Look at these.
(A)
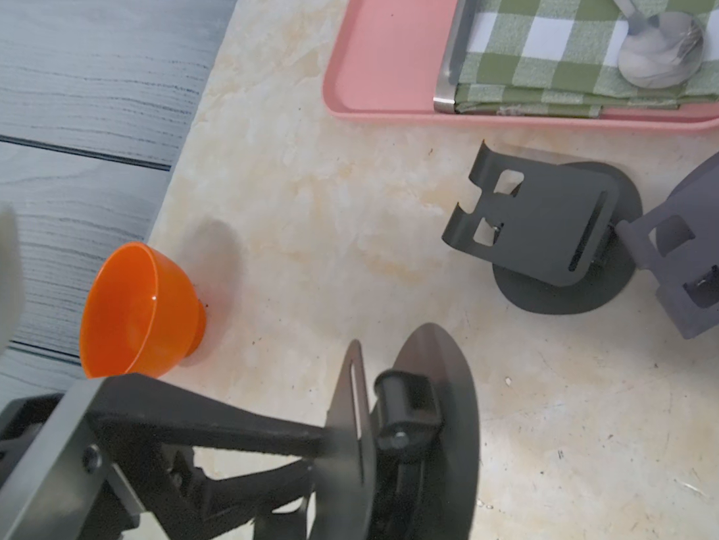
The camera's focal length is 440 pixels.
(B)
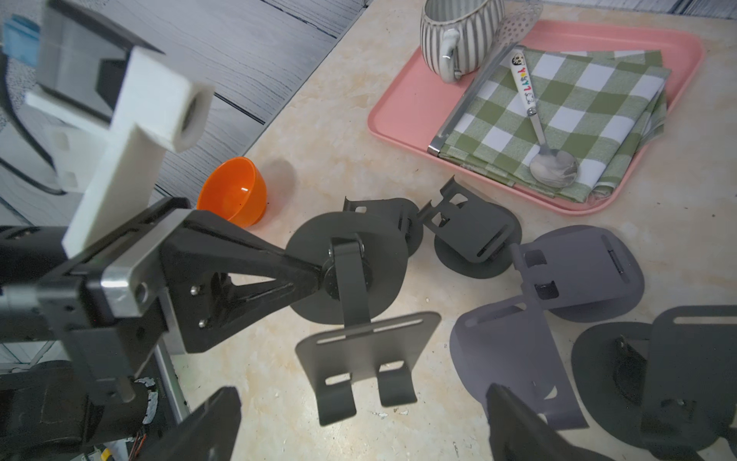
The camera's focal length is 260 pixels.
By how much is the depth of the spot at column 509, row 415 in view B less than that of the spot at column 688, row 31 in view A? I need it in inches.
4.7 inches
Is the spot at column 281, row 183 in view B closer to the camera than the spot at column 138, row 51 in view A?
yes
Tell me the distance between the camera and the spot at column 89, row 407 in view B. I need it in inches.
11.4 inches
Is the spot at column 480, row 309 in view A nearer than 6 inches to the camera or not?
no
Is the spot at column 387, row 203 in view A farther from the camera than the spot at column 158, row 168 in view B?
yes
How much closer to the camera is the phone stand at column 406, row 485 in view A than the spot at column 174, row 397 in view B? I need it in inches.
9.2 inches
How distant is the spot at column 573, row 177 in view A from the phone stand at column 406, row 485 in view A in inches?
7.0 inches
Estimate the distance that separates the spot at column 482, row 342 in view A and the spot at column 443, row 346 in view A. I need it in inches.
5.7 inches
